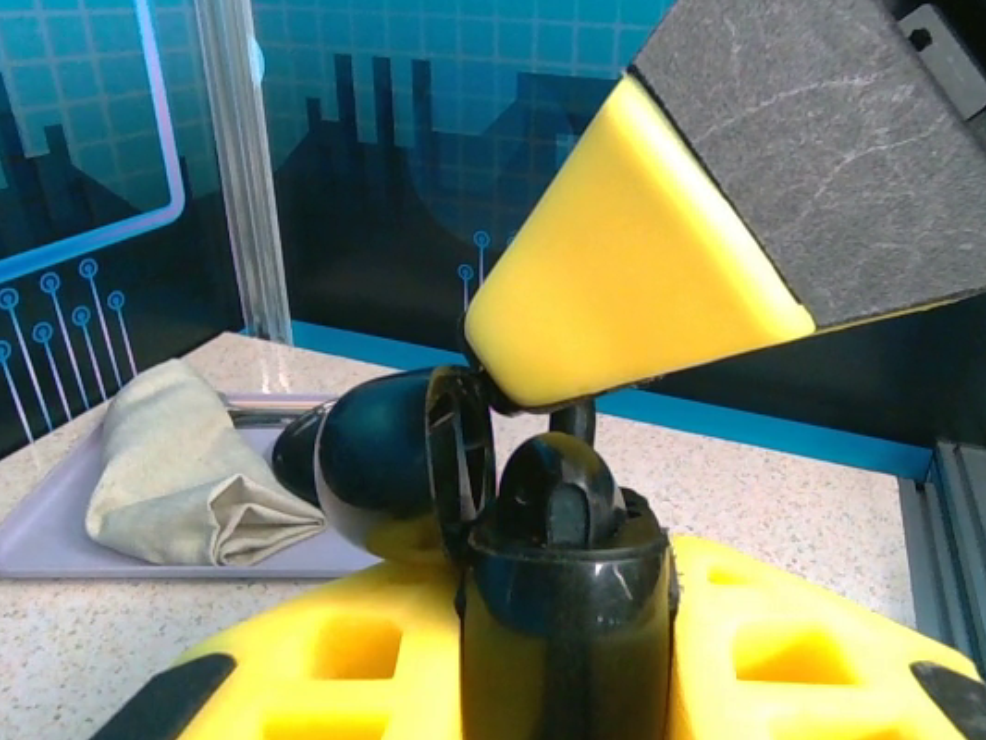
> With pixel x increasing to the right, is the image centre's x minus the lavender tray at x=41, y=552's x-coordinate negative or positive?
Positive.
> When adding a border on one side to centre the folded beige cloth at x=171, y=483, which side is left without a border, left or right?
Right.
